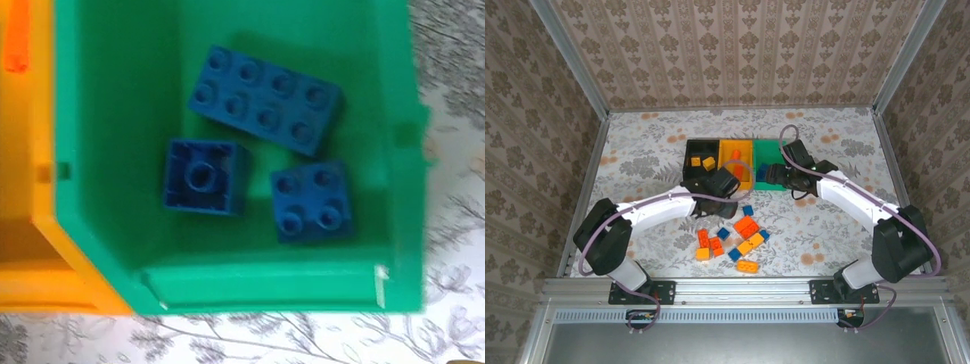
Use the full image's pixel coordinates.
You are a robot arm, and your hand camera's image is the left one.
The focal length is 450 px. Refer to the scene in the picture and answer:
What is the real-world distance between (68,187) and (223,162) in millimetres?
70

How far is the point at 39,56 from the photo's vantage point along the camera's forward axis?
16.9cm

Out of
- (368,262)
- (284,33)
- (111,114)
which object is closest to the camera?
(368,262)

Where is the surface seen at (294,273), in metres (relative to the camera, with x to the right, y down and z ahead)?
(0.019, 0.033, 0.158)

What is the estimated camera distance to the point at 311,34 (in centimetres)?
21.3

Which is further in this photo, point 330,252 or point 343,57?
point 343,57

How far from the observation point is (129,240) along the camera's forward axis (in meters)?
0.18

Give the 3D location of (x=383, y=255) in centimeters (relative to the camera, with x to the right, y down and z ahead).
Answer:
(5.0, 2.6, 15.2)

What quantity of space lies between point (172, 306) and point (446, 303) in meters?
0.12

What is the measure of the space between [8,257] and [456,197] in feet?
0.78

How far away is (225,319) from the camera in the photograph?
213 mm

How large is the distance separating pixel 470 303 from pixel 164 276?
0.13m

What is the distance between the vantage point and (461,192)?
0.18 meters

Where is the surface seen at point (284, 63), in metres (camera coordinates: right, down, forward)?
(0.021, -0.056, 0.215)

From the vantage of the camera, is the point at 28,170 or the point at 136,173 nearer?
the point at 136,173

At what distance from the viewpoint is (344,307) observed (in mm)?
163

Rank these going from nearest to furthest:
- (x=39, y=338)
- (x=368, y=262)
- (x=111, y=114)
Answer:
1. (x=368, y=262)
2. (x=111, y=114)
3. (x=39, y=338)

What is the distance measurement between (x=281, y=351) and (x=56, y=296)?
10.6 centimetres

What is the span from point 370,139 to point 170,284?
107 millimetres

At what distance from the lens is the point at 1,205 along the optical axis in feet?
0.87

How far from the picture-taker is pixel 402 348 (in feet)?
0.60

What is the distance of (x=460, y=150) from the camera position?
185 mm
